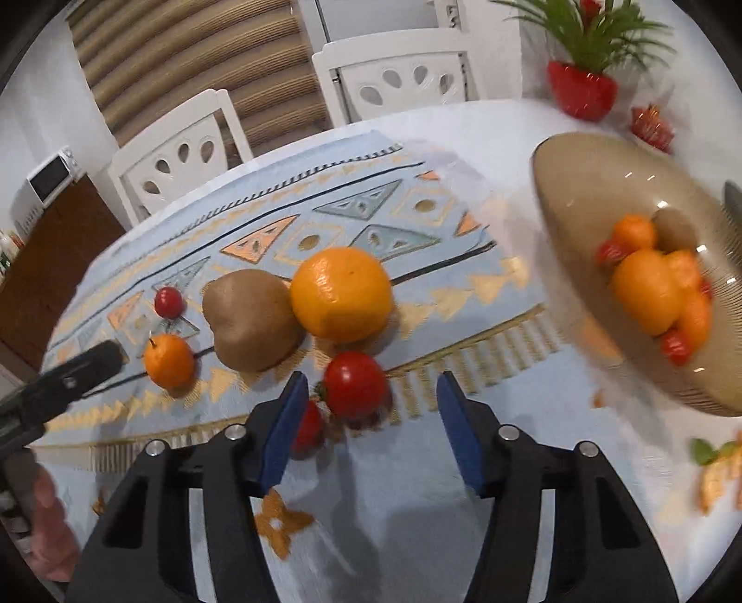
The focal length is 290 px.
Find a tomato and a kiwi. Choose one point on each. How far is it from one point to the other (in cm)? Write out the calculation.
Tomato: at (355, 385), depth: about 12.5 cm
Kiwi: at (253, 320), depth: about 14.4 cm
Offset across the image: about 6.2 cm
Depth offset = 14.4 - 12.5 = 1.9 cm
Straight-line distance = sqrt(offset across the image^2 + depth offset^2) = sqrt(6.2^2 + 1.9^2) = 6.5 cm
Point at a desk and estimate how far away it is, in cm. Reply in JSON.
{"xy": [487, 125], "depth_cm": 35.4}
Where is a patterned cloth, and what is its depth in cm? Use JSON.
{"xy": [418, 487], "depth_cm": 11.6}
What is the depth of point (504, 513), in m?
0.046
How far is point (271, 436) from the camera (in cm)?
7.6
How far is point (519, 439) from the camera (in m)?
0.069
